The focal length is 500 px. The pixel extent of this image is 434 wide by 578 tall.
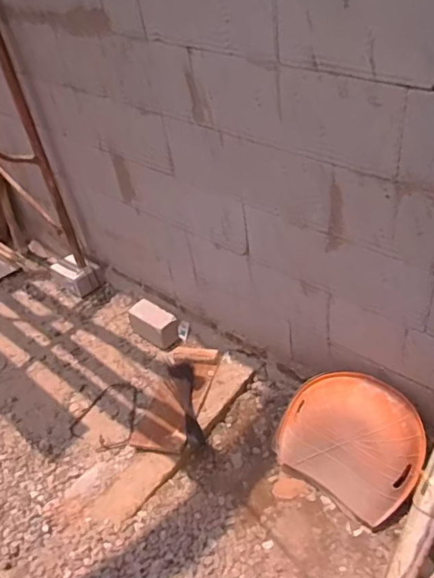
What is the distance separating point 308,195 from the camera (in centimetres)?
130.7

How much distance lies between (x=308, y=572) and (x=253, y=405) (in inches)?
26.17

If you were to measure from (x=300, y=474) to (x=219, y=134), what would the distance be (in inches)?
41.95

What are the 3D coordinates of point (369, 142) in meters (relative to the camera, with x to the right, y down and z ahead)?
(0.327, -0.310, 1.093)

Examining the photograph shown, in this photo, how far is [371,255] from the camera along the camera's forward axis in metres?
1.269

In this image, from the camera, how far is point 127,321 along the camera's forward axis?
234.9cm

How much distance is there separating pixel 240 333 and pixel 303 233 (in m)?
0.675

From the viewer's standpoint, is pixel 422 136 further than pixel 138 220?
No

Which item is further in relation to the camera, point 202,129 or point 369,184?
point 202,129

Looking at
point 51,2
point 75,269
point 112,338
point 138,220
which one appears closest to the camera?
point 51,2

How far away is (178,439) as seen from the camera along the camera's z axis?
5.675 ft

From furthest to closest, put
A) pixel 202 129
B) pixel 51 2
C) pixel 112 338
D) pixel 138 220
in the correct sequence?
pixel 112 338, pixel 138 220, pixel 51 2, pixel 202 129

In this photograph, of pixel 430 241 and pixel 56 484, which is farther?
pixel 56 484

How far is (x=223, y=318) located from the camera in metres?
2.005

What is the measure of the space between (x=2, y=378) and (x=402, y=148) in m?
1.865

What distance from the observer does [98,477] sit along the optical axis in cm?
177.1

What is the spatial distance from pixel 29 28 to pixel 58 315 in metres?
1.196

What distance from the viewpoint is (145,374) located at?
2081 millimetres

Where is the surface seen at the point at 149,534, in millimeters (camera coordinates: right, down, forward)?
(-213, 771, 1525)

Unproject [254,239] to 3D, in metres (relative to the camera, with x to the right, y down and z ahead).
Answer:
(0.120, -0.151, 1.602)

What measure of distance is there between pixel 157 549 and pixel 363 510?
2.085 feet

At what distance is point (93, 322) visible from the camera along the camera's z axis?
94.45 inches

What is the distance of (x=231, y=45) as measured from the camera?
48.03 inches
